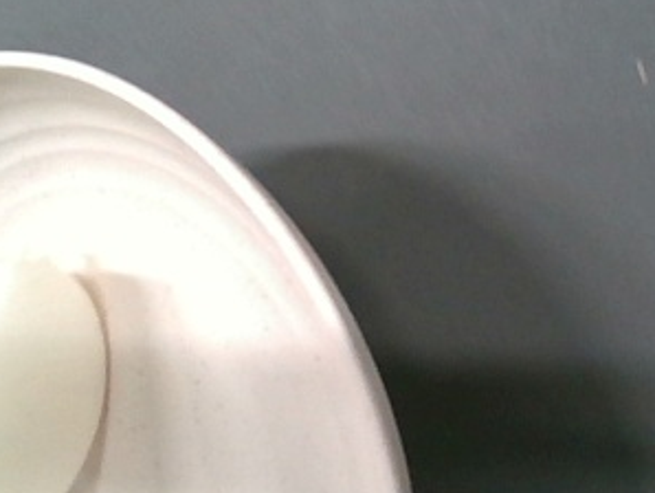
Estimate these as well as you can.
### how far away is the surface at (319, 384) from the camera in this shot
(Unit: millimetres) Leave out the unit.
176

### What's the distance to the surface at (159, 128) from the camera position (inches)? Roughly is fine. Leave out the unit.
7

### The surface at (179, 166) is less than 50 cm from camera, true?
Yes.

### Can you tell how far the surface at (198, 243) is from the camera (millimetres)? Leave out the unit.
193

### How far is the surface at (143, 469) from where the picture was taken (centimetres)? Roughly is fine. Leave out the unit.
21

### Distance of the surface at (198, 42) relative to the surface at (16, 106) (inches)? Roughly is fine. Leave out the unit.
2

